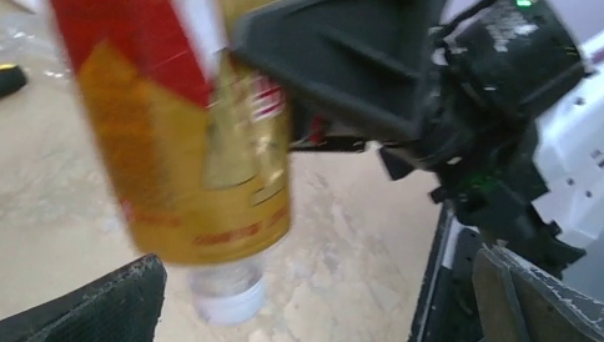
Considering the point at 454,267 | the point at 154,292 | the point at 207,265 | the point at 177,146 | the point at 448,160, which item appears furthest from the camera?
the point at 454,267

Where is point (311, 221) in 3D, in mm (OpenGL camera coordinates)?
(11, -53, -568)

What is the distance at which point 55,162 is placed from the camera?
514 millimetres

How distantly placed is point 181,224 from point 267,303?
0.31 metres

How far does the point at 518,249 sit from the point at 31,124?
462 mm

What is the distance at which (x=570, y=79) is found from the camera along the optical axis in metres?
0.28

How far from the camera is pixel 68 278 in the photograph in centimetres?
44.2

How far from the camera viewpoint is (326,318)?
1.609 feet

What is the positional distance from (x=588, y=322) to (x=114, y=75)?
0.14m

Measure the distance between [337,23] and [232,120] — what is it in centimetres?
5.0

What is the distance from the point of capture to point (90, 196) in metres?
0.50

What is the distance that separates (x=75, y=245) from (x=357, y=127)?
0.34 m

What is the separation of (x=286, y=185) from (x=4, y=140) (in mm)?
410

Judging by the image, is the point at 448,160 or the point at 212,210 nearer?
the point at 212,210

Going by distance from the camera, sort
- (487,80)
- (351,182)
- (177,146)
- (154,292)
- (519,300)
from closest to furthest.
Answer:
(519,300) < (154,292) < (177,146) < (487,80) < (351,182)

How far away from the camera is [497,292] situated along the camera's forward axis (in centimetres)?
12.4

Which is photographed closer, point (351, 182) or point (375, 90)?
point (375, 90)

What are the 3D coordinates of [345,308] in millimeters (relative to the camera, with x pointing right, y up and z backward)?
(41, -129, -504)

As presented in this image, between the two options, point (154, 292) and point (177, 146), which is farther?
point (177, 146)

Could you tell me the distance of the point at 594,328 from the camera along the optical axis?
0.09 metres

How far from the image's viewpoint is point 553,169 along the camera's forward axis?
1.108 feet

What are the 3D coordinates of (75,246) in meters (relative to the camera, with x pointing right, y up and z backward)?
(-0.185, -0.062, -0.462)

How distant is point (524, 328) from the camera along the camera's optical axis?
0.10 meters
